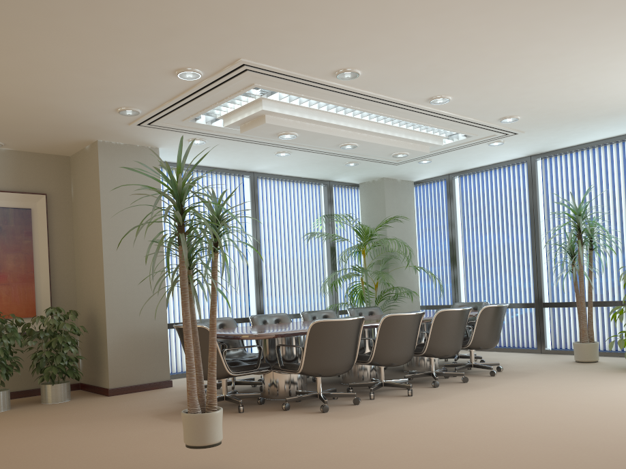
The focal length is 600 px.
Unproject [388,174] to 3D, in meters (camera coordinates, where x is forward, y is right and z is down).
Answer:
(10.33, 1.27, -1.00)

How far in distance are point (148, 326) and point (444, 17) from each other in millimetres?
4927

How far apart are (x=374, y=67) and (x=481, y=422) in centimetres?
314

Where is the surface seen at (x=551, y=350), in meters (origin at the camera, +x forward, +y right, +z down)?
(8.99, 3.60, 1.74)

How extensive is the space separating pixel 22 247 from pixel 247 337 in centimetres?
359

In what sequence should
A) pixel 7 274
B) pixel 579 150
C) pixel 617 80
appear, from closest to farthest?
1. pixel 617 80
2. pixel 7 274
3. pixel 579 150

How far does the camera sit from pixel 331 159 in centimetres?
891

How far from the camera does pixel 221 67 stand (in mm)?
5231

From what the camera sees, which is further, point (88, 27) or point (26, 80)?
point (26, 80)

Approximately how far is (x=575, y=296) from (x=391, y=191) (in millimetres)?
3474

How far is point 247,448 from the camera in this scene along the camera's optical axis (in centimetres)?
420

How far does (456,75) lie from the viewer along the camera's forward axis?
574 cm

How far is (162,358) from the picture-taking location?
743 cm

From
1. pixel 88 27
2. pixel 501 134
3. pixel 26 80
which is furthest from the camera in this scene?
pixel 501 134

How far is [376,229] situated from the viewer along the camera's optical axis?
9.84 m

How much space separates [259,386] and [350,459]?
139 inches

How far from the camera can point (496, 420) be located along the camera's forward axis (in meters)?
4.72

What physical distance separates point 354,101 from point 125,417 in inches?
153

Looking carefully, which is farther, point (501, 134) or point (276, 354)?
point (501, 134)

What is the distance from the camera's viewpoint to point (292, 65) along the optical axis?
5287mm

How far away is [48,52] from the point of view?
4742 mm

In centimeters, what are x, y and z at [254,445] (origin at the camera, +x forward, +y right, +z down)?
(427, -43, 154)

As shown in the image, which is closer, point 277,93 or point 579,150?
point 277,93
